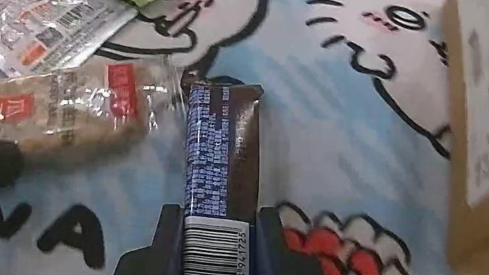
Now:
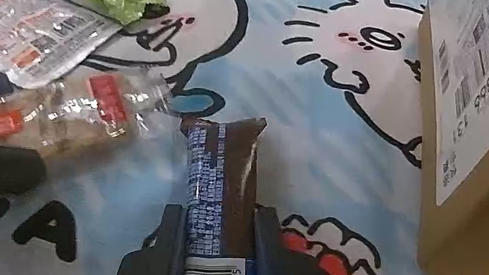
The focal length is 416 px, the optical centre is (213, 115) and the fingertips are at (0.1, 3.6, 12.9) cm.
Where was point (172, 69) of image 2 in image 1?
[192, 55]
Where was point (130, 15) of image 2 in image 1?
out of view
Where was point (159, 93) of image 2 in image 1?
[179, 83]
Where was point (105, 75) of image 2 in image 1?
[121, 64]
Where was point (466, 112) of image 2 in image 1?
out of view
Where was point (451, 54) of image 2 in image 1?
[484, 48]
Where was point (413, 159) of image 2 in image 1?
[441, 150]
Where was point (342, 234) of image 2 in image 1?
[374, 231]
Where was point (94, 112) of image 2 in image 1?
[105, 104]
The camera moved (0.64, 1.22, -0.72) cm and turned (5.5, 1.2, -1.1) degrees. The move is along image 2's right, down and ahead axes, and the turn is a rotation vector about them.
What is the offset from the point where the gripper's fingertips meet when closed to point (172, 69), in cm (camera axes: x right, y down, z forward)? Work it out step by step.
In image 1: (192, 55)
Lens distortion: small
Without the rotation = (192, 55) rotated by (-5.5, -1.2, 1.1) degrees = (184, 95)
Disparity in y = 95 - 69 = 26 px
Pixels from centre = 95 - 115 = -20 px
Depth = (focal length × move down - pixels from centre × move ahead) / disparity = (416 × 1.22 - (-20) × (-0.72)) / 26 = (507.52 - 14.4) / 26 = 493.12 / 26 = 19.0 cm
Right of the camera = (x - centre x) × depth / focal length = (172 - 213) × 19.0 / 416 = -1.9 cm
Down from the camera = (y - centre y) × depth / focal length = (69 - 115) × 19.0 / 416 = -2.1 cm
Offset = (right, down, depth) - fingertips = (-1.9, -2.1, 19.0) - (0.1, 3.6, 12.9) = (-2.0, -5.7, 6.1) cm
Would closing now pinch that exact spot? no
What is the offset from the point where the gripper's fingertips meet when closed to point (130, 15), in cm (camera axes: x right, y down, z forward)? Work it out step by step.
In image 1: out of view, so can't triangulate
Depth ≈ 20.3 cm
Right of the camera ≈ -4.2 cm
Down from the camera ≈ -5.1 cm
Offset = (right, down, depth) - fingertips = (-4.2, -5.1, 20.3) - (0.1, 3.6, 12.9) = (-4.3, -8.7, 7.4) cm
Would closing now pinch that exact spot? no
